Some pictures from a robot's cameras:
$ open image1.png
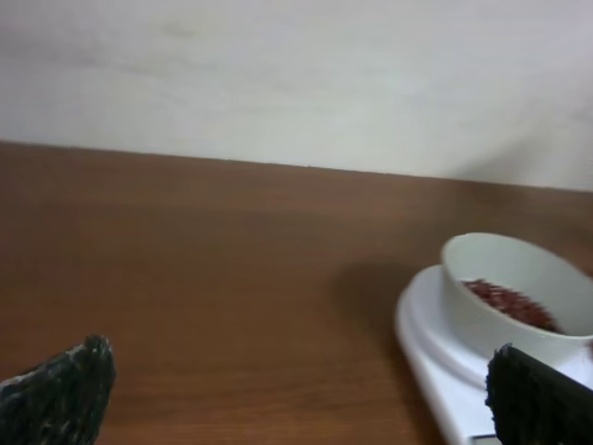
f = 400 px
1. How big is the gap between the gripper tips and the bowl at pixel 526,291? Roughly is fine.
318 millimeters
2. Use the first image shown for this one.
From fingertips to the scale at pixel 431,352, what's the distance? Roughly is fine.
232 millimeters
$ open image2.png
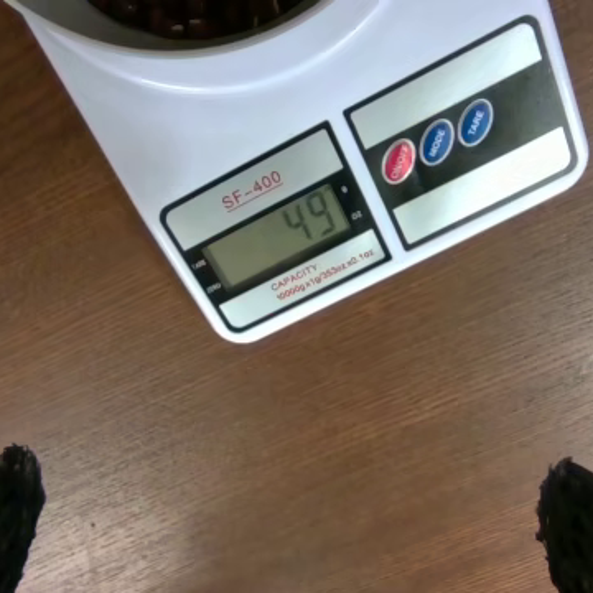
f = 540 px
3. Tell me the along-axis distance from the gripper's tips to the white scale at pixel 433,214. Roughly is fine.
118 millimeters
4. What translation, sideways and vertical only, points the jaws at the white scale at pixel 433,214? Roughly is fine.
right: 49 millimeters; up: 14 millimeters
